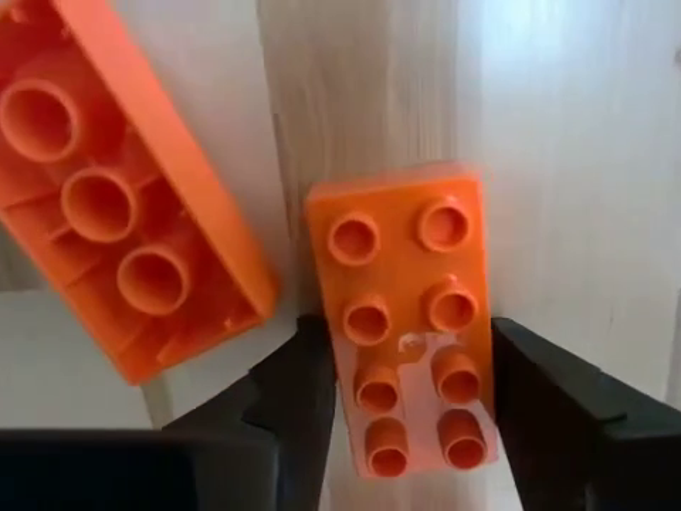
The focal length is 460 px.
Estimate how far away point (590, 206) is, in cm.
9.9
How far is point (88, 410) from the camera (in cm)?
11.6
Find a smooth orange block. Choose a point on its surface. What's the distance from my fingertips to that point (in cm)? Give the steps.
Where the fingertips would meet: pixel (404, 336), depth ≈ 10.9 cm
Smooth orange block: pixel (40, 104), depth ≈ 7.5 cm
Forward = object depth − fingertip depth = 7.5 − 10.9 = -3.4 cm
Right of the fingertips ≈ -6.3 cm
Down from the fingertips ≈ -4.4 cm
Distance = √(forward² + right² + down²) = √((-3.4)² + (-6.3)² + (-4.4)²) = 8.4 cm
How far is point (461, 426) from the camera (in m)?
0.090
